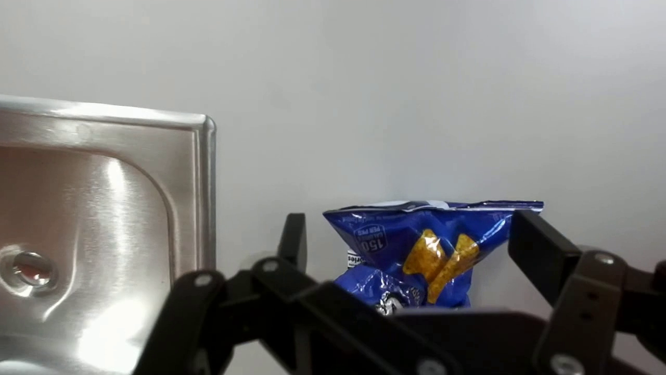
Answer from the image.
Find the sink. Give the pixel, then the depth in centimeters.
Answer:
(184, 172), 26.6 cm
If I'm looking through this camera, how far away is the spot at pixel (549, 161)?
Answer:
26.6 cm
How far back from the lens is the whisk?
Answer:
not in the image
